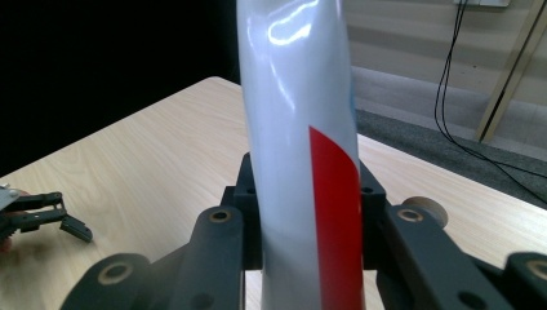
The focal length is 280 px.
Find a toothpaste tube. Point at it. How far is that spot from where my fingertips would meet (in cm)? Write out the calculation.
Where the fingertips would meet: pixel (295, 171), depth ≈ 11.2 cm
Toothpaste tube: pixel (294, 62), depth ≈ 6.7 cm
Ahead = object depth − fingertip depth = 6.7 − 11.2 = -4.5 cm
Right of the fingertips ≈ -0.4 cm
Down from the fingertips ≈ -2.9 cm
Distance = √(ahead² + right² + down²) = √((-4.5)² + (-0.4)² + (-2.9)²) = 5.4 cm
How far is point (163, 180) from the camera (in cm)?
42.6
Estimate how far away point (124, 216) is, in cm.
38.0
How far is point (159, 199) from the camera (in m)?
0.397
